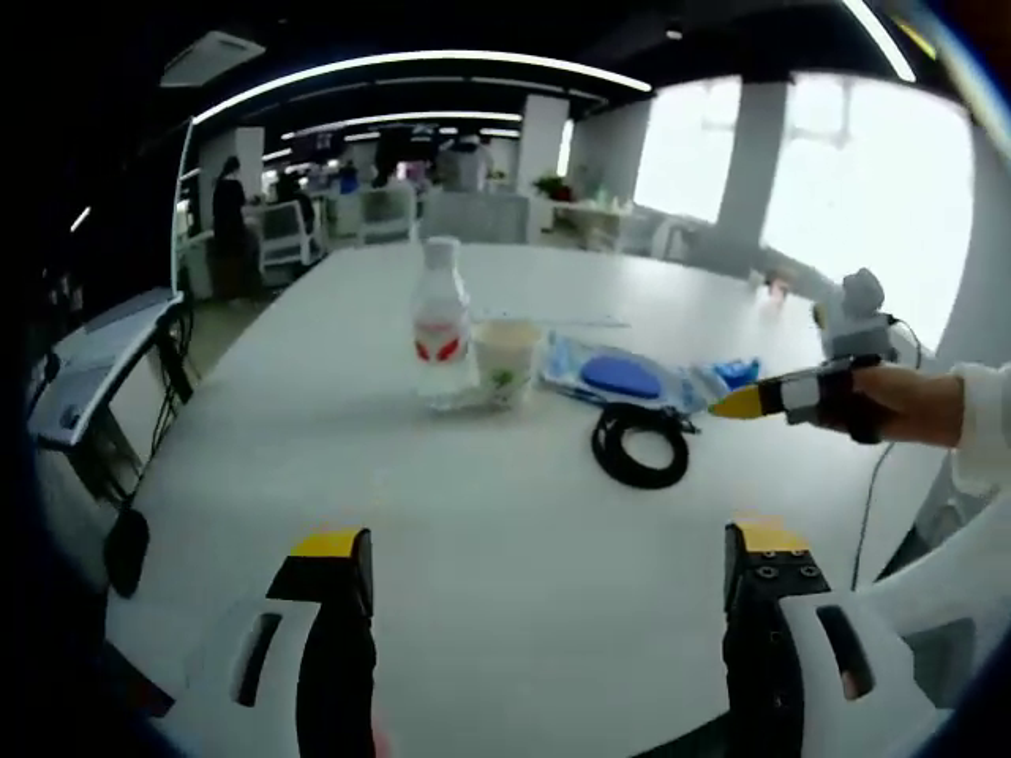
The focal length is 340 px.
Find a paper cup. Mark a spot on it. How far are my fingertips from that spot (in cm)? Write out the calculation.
Where the fingertips would meet: at (531, 518), depth ~ 12.4 cm
Paper cup: at (507, 346), depth ~ 31.6 cm
Ahead = object depth - fingertip depth = 31.6 - 12.4 = 19.2 cm
Right of the fingertips ~ -2.6 cm
Down from the fingertips ~ -9.0 cm
Distance = sqrt(ahead**2 + right**2 + down**2) = sqrt(19.2**2 + (-2.6)**2 + (-9.0)**2) = 21.4 cm
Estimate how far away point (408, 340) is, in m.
0.465
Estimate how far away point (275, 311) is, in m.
0.510
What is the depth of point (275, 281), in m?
2.019
